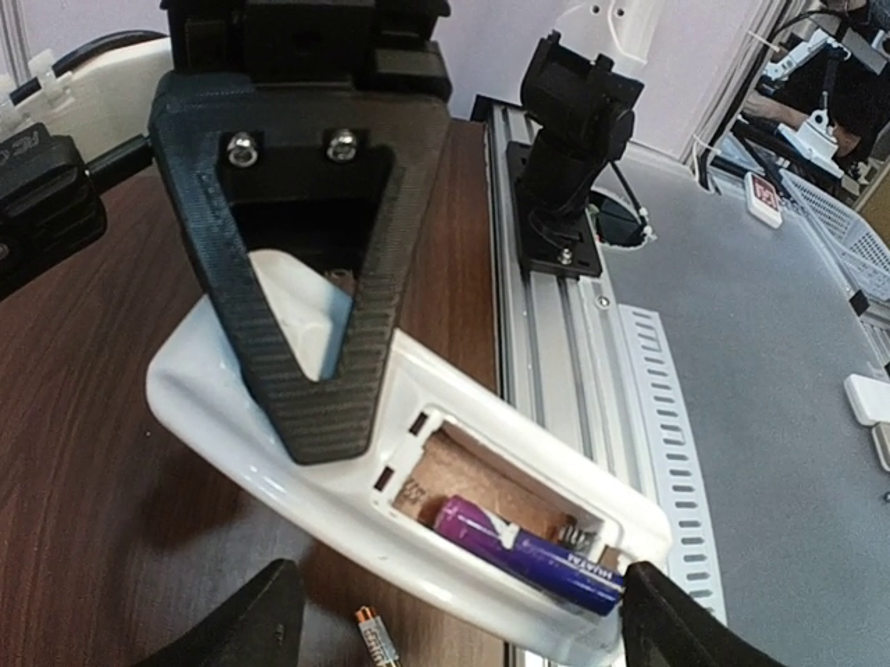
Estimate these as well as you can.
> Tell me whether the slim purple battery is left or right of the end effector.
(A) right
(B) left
A
